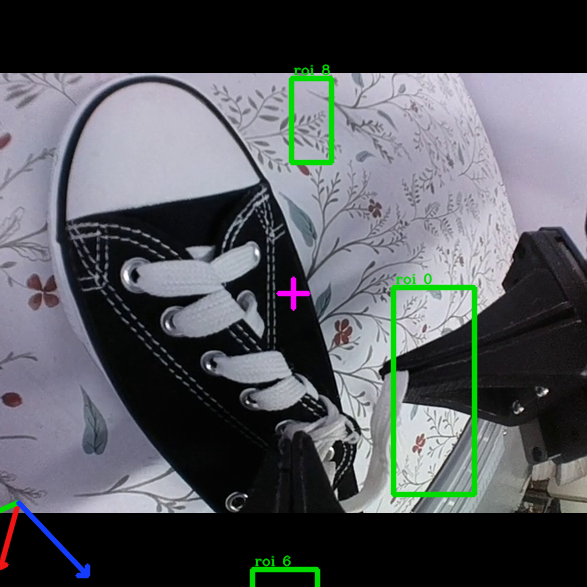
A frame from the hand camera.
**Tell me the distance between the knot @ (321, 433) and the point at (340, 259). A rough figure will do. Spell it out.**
four inches

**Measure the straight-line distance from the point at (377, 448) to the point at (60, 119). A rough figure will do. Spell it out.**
seven inches

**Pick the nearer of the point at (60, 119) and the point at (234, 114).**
the point at (60, 119)

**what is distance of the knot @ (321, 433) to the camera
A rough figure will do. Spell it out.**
four inches

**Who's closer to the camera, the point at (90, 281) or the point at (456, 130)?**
the point at (90, 281)

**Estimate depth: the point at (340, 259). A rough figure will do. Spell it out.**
seven inches

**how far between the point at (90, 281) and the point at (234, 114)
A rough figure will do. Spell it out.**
five inches

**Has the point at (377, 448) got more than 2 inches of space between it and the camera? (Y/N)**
Y

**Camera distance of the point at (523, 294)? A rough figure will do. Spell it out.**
four inches

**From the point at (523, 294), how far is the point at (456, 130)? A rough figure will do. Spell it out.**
fourteen inches

